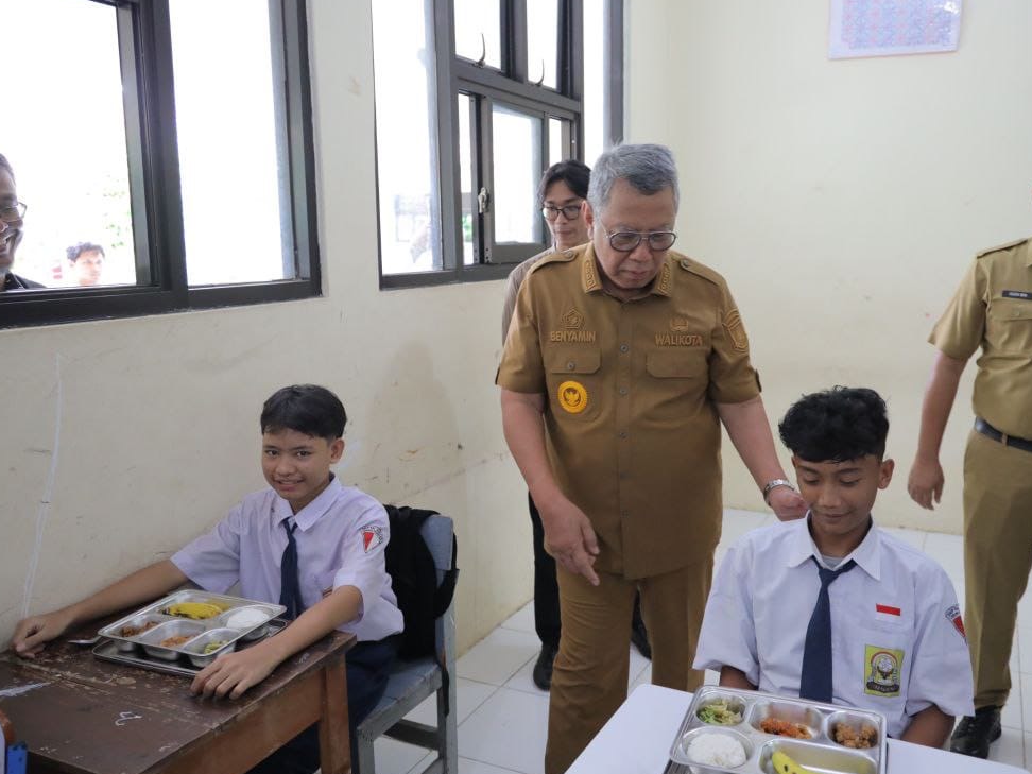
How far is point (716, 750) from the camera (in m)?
1.062
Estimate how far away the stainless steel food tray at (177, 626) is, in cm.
153.5
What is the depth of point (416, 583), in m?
1.934
